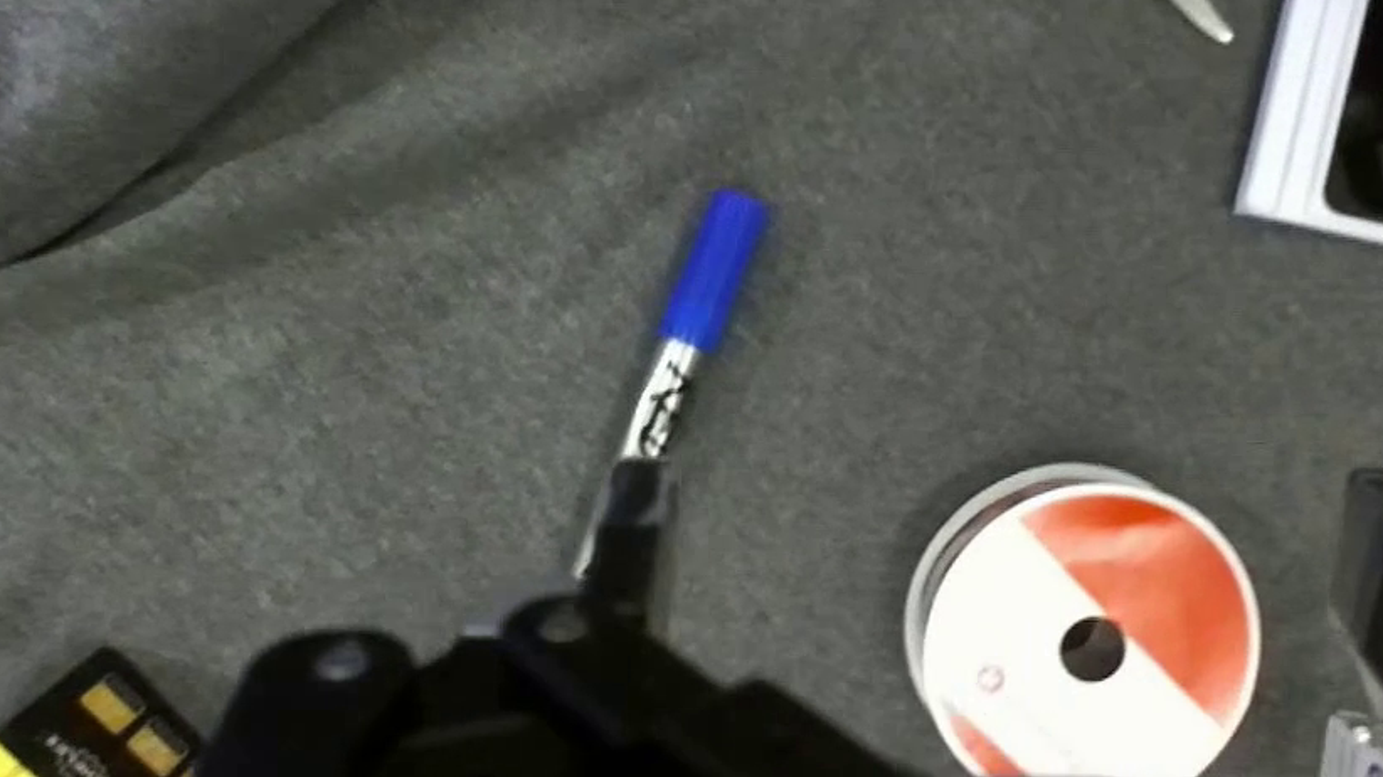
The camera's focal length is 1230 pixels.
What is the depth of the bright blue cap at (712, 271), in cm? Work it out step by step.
Physical size ~ 4.6 cm
Opposite edges: (683, 347), (743, 192)
Size in pixels = sqrt((743 - 683)**2 + (347 - 192)**2) = 166 px
Distance = focal length * physical size / size in pixels = 1230 * 4.6 / 166 = 34.1 cm
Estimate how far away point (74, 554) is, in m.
0.340
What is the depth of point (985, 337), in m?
0.369
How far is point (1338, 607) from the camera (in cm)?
16.2
